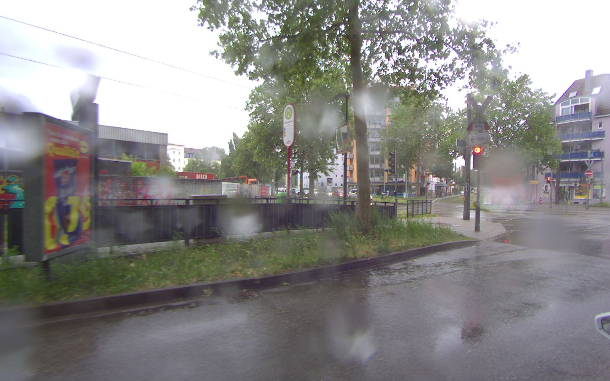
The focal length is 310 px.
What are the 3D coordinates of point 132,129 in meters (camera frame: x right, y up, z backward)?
(-11.63, 4.08, -20.79)

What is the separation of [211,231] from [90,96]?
3.46 meters

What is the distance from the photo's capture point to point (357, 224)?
8.18 metres

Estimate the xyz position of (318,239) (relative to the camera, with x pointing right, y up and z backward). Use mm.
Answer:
(251, -1046, -7328)

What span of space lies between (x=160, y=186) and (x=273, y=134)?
1319 cm

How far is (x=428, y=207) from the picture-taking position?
20.4 meters

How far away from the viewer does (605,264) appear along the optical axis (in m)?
6.48

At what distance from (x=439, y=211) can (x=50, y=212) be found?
65.2 feet

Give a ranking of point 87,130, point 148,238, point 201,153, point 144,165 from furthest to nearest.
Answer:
point 201,153
point 144,165
point 148,238
point 87,130

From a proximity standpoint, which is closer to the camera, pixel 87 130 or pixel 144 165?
pixel 87 130

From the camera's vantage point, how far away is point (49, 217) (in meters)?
4.36

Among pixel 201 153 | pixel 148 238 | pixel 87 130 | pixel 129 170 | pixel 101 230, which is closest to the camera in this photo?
pixel 87 130

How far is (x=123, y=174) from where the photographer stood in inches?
595

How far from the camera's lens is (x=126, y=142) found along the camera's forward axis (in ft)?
79.3

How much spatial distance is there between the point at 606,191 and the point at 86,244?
58.7 meters

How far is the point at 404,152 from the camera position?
5376cm

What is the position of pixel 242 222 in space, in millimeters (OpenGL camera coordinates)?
(-1605, -698, -7752)

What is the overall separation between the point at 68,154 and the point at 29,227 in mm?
1198

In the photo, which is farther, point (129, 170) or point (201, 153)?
point (201, 153)

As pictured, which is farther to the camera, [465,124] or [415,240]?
[465,124]

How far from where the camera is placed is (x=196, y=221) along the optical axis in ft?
23.0

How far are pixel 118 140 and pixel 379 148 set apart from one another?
45.6 metres

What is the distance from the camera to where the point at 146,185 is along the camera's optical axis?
16.1 meters
